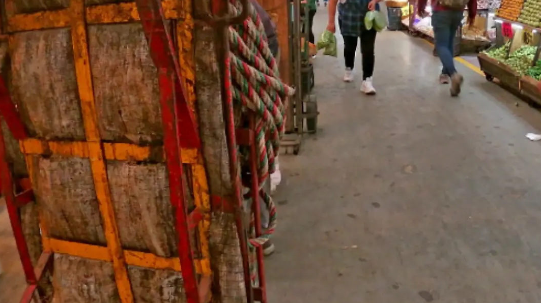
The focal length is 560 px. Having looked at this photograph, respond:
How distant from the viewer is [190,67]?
1534mm

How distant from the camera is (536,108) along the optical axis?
6.14 m

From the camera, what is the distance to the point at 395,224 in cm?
378

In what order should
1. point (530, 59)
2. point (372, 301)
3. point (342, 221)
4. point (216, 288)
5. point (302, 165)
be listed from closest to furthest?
point (216, 288), point (372, 301), point (342, 221), point (302, 165), point (530, 59)

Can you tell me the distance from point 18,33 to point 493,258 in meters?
2.81

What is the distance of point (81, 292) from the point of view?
1903 mm

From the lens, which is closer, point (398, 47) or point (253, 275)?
point (253, 275)

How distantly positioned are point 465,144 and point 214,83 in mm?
4133

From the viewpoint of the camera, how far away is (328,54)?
683 cm

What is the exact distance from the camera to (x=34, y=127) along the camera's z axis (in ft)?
5.89

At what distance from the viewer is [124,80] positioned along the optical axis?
158 cm

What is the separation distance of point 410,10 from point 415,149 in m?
8.20

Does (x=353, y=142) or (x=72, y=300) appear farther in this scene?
(x=353, y=142)

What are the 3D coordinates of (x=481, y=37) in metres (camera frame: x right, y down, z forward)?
(3.81, -2.05, 9.81)

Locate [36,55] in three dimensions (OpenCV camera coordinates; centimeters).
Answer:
(-70, -29, 169)

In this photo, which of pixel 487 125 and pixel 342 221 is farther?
pixel 487 125

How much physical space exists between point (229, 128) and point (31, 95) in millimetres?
639

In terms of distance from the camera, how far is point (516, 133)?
537 centimetres

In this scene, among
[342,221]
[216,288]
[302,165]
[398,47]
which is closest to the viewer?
[216,288]

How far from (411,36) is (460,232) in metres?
9.39

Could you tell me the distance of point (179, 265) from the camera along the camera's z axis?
1740mm

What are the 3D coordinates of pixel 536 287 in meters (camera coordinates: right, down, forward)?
(1.44, 0.73, 3.02)

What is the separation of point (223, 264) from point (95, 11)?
82 centimetres
